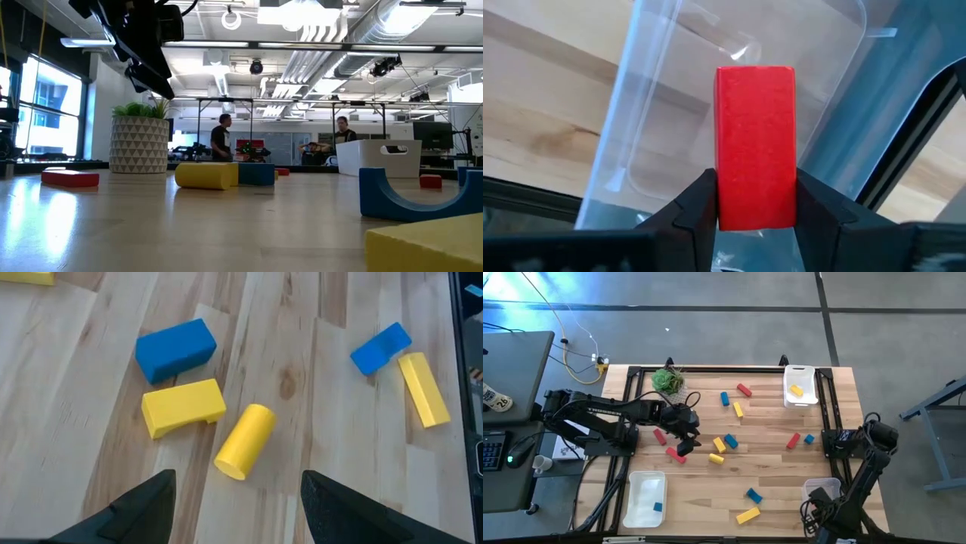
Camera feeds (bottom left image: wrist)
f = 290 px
need the TCP aimed at the blue block at pixel column 176, row 347, camera frame up or down? Answer in a sentence.
In the wrist camera frame, the gripper points at the blue block at pixel column 176, row 347 by going up.
how far away is the yellow bar at pixel column 184, row 406 from the camera in this shot
(in inches) Answer in a sentence.
The camera depth at the yellow bar at pixel column 184, row 406 is 8.7 inches.
How far away along the pointing direction is the blue block at pixel column 176, row 347 from the gripper fingertips? (in inches) Answer in a sentence.
The fingertips would draw level with the blue block at pixel column 176, row 347 after a forward move of 5.6 inches.
